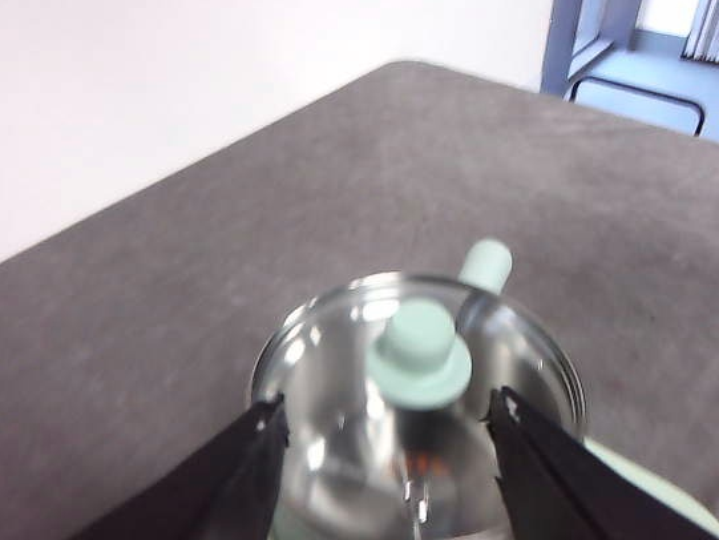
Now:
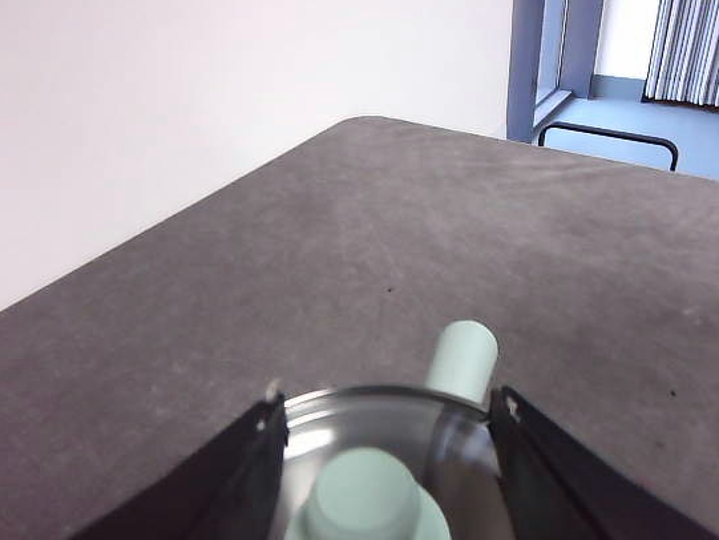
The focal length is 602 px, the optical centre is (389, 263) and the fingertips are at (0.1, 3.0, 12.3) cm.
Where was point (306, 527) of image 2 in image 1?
[381, 345]
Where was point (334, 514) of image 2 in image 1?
[404, 330]
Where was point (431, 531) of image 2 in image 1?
[459, 358]
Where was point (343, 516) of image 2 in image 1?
[409, 332]
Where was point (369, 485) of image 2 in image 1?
[426, 318]
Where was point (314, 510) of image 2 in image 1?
[390, 331]
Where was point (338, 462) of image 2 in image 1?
[407, 305]
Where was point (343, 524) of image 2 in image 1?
[409, 337]
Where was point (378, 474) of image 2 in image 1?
[432, 314]
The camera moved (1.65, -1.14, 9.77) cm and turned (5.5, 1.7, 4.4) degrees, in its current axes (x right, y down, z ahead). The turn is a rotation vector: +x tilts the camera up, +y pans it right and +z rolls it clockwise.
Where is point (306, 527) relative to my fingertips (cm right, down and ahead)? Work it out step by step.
Same point in image 1: (381, 345)
Lens distortion: small
With the camera's turn undone = (381, 345) rotated by (-5.5, -1.7, -4.4) degrees = (372, 406)
Parallax in y = 406 - 527 = -121 px
Pixels from centre = 406 - 263 = 143 px
Depth = (focal length × move down - pixels from centre × move ahead) / parallax = (602 × (-1.14) - 143 × 9.77) / (-121) = (-686.28 - 1397.11) / (-121) = -2083.39 / (-121) = 17.2 cm
Right of the camera = (x - centre x) × depth / focal length = (306 - 389) × 17.2 / 602 = -2.4 cm
Down from the camera = (y - centre y) × depth / focal length = (527 - 263) × 17.2 / 602 = 7.5 cm
From the fingertips = (right, down, depth) - fingertips = (-2.4, 7.5, 17.2) - (0.1, 3.0, 12.3) = (-2.5, 4.5, 4.9) cm
Would the fingertips close on that exact spot? no
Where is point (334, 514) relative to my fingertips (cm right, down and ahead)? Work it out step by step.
Same point in image 1: (404, 330)
Lens distortion: small
With the camera's turn undone = (404, 330) rotated by (-5.5, -1.7, -4.4) degrees = (394, 389)
Parallax in y = 389 - 514 = -125 px
Pixels from centre = 389 - 263 = 126 px
Depth = (focal length × move down - pixels from centre × move ahead) / parallax = (602 × (-1.14) - 126 × 9.77) / (-125) = (-686.28 - 1231.02) / (-125) = -1917.3 / (-125) = 15.3 cm
Right of the camera = (x - centre x) × depth / focal length = (334 - 389) × 15.3 / 602 = -1.4 cm
Down from the camera = (y - centre y) × depth / focal length = (514 - 263) × 15.3 / 602 = 6.4 cm
From the fingertips = (right, down, depth) - fingertips = (-1.4, 6.4, 15.3) - (0.1, 3.0, 12.3) = (-1.5, 3.4, 3.0) cm
Would the fingertips close on that exact spot? no
